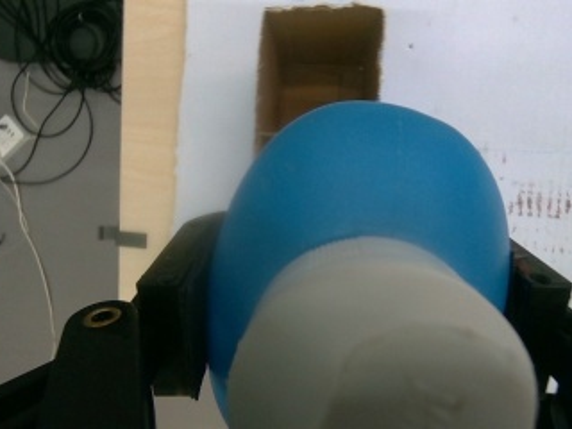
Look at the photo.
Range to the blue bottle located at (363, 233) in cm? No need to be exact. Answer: about 7 cm
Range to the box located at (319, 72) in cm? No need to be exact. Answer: about 46 cm
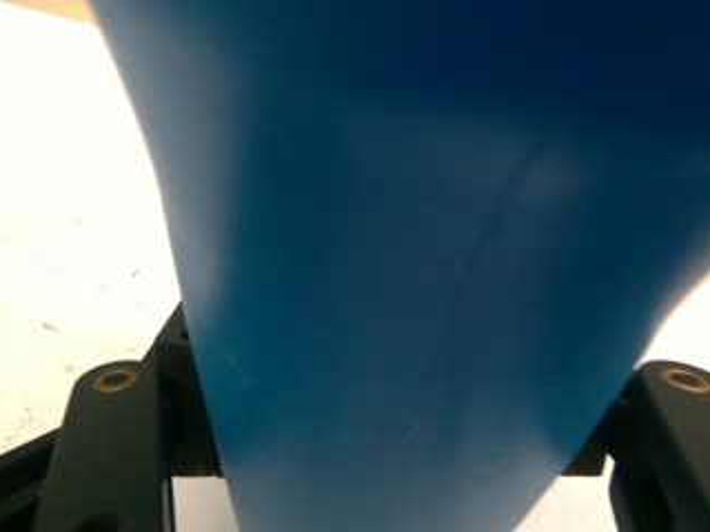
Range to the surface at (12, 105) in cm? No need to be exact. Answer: about 29 cm
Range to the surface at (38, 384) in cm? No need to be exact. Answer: about 16 cm
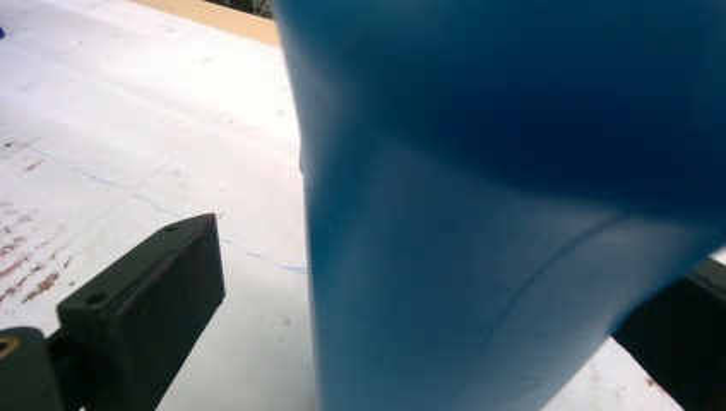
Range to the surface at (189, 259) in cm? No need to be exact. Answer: about 8 cm
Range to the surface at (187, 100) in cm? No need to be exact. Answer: about 29 cm
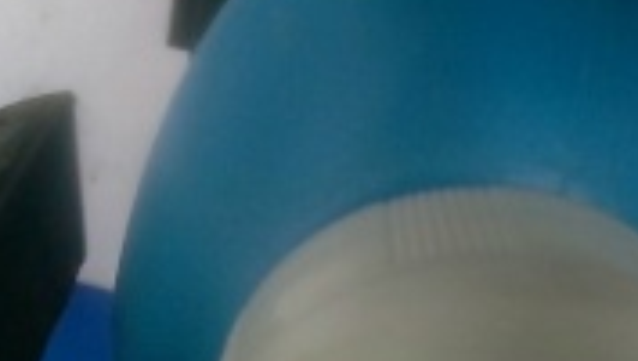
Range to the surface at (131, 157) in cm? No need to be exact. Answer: about 34 cm
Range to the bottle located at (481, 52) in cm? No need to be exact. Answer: about 7 cm
